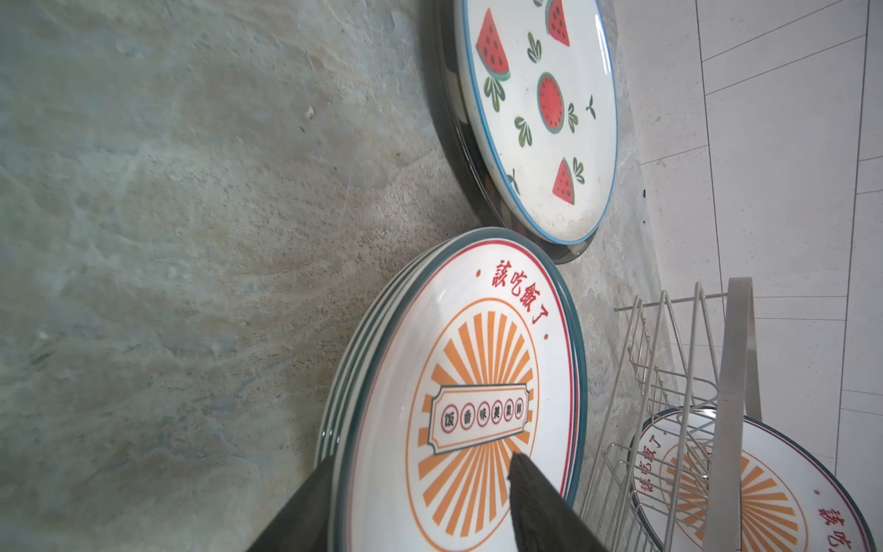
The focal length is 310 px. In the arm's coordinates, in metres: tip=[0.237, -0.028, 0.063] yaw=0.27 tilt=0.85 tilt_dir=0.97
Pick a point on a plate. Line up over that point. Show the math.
Plate: pixel (531, 48)
Spot straight below the gripper: (384, 449)
Offset right in the image: about 0.129 m
Offset up in the image: about 0.215 m
Image right, in the arm's axes = (cos(yaw), sin(yaw)) = (cos(0.27), sin(0.27)) = (0.964, 0.267)
Image up, in the arm's axes = (-sin(yaw), cos(yaw)) = (-0.267, 0.964)
Move = offset right * image right + offset up * image up = 0.129 * (0.964, 0.267) + 0.215 * (-0.267, 0.964) = (0.067, 0.242) m
Goal = tip + move = (0.237, -0.028) + (0.067, 0.242) = (0.304, 0.214) m
Distance to move = sqrt(0.067^2 + 0.242^2) = 0.251 m
Lined up already (within 0.02 m)? 0.251 >= 0.02, so no
